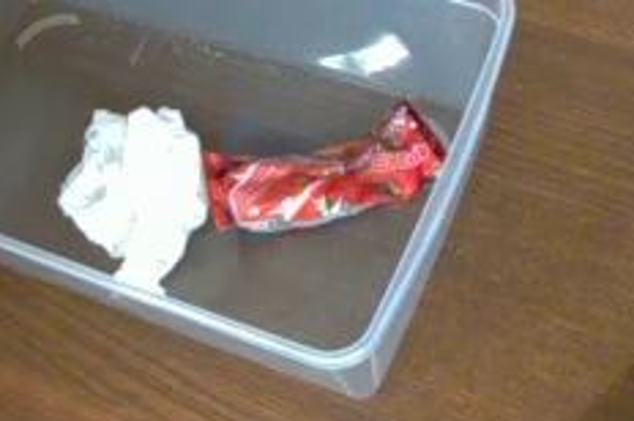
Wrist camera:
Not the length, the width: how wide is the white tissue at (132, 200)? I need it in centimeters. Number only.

7.2

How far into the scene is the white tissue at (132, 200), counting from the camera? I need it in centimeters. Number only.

44.4

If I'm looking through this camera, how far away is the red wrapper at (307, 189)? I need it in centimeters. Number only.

43.0

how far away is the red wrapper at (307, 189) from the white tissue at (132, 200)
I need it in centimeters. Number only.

8.9

